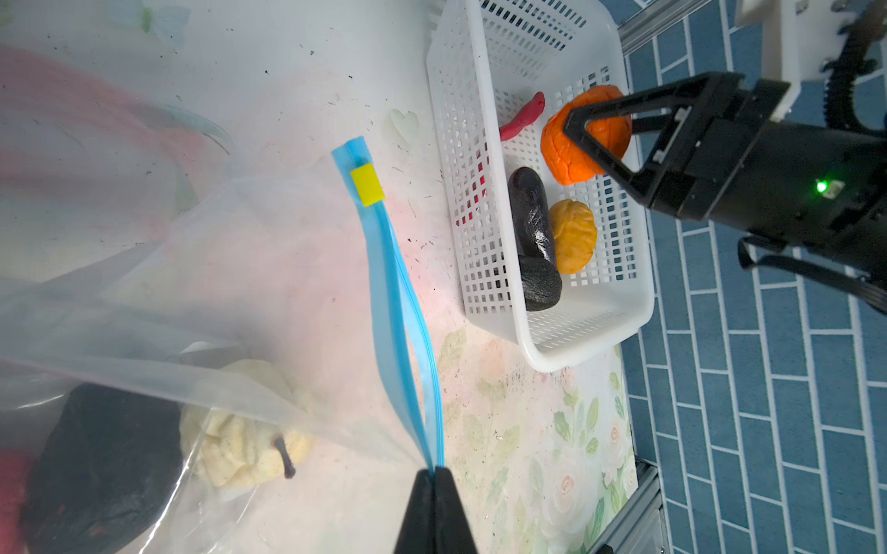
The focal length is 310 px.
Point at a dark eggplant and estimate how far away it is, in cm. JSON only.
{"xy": [540, 278], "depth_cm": 31.8}
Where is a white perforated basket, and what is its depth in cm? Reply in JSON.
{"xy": [509, 49], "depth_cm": 34.9}
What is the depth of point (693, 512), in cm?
57.1
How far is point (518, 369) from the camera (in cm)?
39.0
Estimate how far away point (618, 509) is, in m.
0.518
